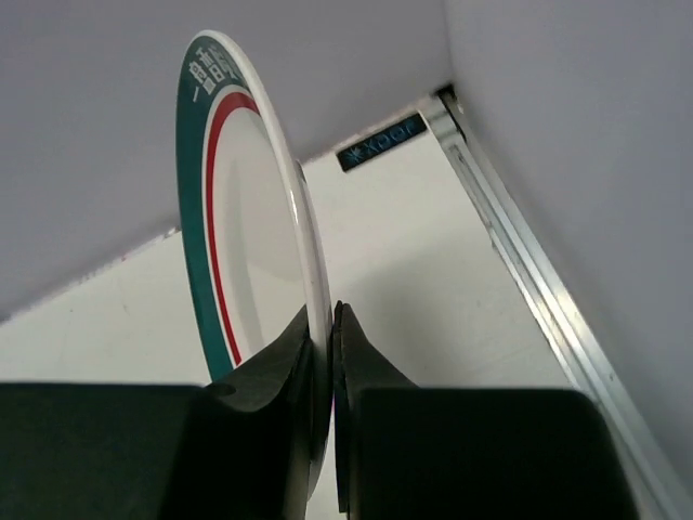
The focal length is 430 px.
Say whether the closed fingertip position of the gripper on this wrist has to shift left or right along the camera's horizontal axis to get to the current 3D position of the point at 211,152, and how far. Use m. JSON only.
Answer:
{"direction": "left", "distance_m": 0.066}

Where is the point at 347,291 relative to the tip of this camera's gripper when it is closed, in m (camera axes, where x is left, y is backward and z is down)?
(-0.007, -0.316, 0.011)

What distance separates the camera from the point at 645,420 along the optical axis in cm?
35.2

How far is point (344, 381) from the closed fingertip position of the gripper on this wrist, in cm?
6.9

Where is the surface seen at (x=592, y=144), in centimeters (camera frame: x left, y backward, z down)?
(-14.9, -25.4, -7.4)

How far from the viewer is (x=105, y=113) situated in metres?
0.391

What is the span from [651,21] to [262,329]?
230mm

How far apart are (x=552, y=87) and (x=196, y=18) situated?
280mm

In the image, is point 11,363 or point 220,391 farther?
point 11,363

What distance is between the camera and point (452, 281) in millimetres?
435

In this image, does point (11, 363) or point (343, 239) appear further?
point (11, 363)

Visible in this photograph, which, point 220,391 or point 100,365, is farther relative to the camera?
point 100,365

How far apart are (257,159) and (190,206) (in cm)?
7.0

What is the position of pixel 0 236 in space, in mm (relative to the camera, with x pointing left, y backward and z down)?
(398, -481, -34)

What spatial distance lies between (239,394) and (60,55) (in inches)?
15.15

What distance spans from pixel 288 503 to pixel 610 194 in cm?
26.8

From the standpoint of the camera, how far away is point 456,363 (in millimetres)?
410

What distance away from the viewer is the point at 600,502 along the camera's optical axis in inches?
1.15

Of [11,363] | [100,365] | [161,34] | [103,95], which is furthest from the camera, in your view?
[11,363]

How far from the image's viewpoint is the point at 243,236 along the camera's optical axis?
0.779 feet

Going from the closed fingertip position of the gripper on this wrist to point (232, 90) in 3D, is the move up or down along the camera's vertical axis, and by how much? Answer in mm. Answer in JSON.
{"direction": "up", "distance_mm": 97}

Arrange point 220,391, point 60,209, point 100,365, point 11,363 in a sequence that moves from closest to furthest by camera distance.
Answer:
point 220,391 < point 60,209 < point 100,365 < point 11,363

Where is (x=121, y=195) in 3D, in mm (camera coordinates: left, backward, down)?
(262, -490, -83)

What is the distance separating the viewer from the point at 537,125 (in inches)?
12.45

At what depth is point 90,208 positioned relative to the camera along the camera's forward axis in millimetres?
492

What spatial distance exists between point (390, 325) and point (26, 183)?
1.320 ft

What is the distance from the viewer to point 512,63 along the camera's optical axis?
0.312 m
